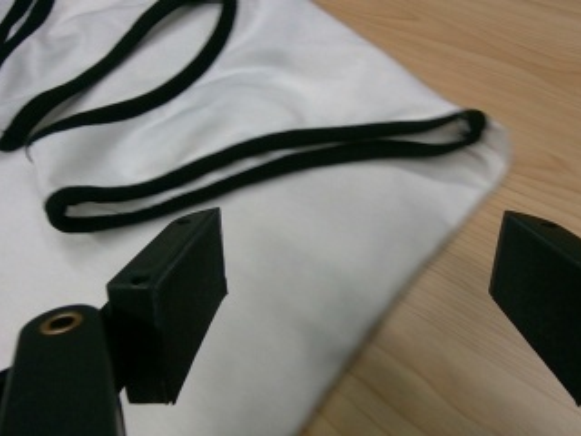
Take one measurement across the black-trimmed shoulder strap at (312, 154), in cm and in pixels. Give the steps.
Real span: about 18.6 cm
Edges: (48, 213), (484, 116)
Apparent span = sqrt((484 - 48)^2 + (213 - 116)^2) = 447 px
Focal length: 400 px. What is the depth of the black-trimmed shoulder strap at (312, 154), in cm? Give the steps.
Depth = focal length * real span / apparent span = 400 * 18.6 / 447 = 16.6 cm
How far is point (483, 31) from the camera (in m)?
0.218
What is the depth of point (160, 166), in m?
0.175
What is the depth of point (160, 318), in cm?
6.8
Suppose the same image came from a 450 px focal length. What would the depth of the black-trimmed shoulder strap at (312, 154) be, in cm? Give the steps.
Depth = focal length * real span / apparent span = 450 * 18.6 / 447 = 18.7 cm
